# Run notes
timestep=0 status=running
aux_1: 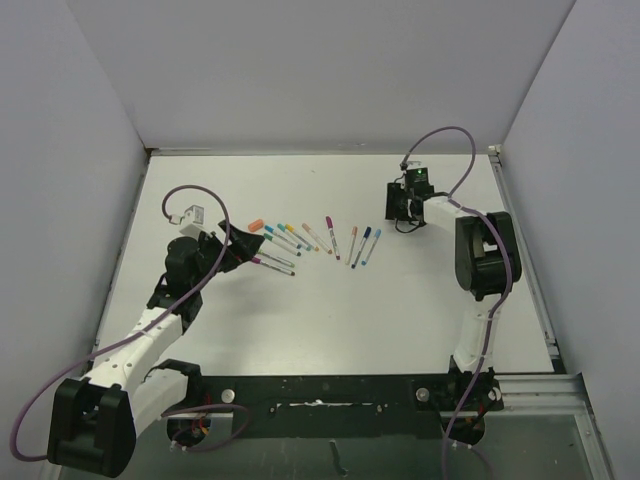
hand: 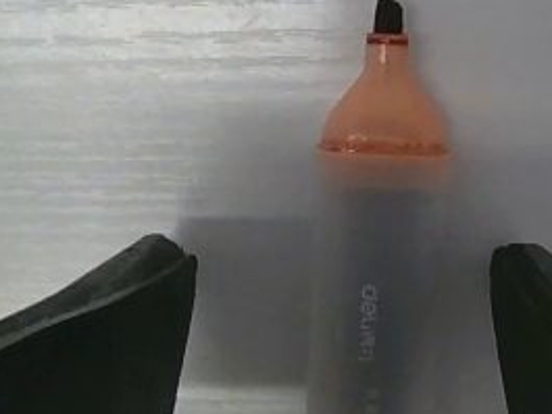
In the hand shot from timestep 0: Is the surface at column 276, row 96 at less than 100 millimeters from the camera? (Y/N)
N
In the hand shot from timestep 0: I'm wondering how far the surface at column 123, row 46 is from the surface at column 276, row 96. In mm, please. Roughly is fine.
30 millimeters
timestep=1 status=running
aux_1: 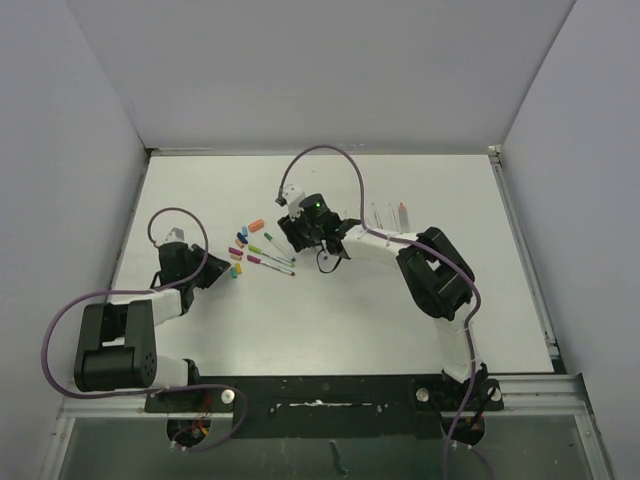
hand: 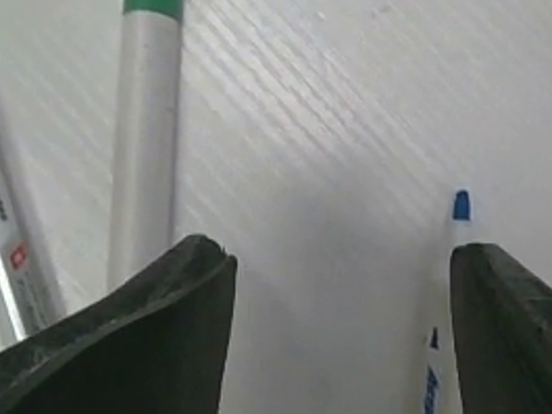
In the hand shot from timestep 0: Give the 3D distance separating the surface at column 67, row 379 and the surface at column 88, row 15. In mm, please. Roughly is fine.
84 millimeters
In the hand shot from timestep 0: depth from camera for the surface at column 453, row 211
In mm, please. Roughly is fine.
151 millimeters
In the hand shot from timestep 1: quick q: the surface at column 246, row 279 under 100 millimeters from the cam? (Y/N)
N
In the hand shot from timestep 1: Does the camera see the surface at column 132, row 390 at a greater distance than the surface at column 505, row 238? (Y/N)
N
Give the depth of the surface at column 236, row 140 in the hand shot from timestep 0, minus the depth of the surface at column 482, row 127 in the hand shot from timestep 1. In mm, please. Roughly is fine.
-33 millimeters
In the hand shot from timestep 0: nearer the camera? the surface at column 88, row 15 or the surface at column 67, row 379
The surface at column 67, row 379
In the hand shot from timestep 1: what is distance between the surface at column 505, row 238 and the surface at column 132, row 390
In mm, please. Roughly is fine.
121 millimeters
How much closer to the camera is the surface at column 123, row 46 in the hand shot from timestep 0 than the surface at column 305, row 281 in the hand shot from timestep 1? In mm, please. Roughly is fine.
36 millimeters
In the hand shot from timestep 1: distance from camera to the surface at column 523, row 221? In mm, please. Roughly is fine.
187 millimeters
